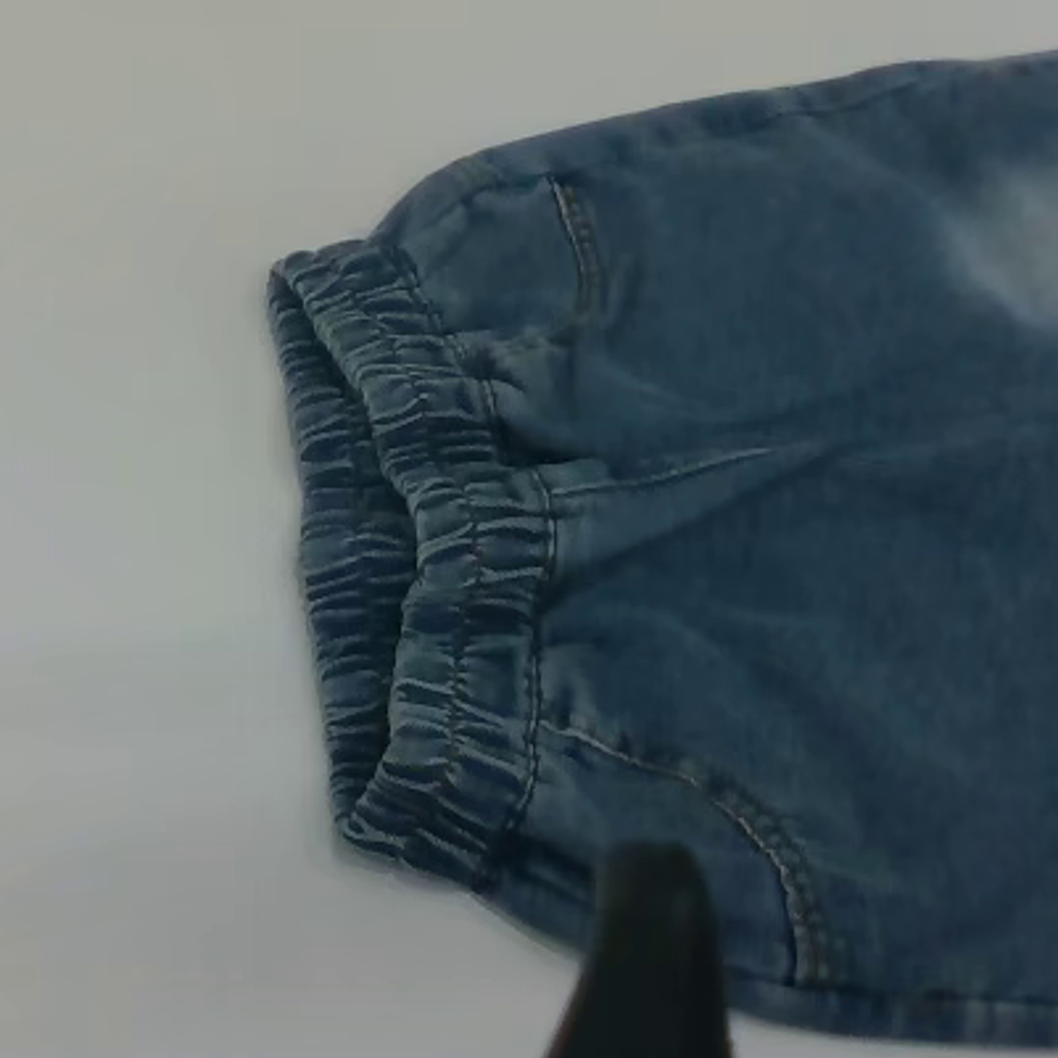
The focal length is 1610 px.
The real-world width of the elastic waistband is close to 75 millimetres.
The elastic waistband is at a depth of 482 millimetres.
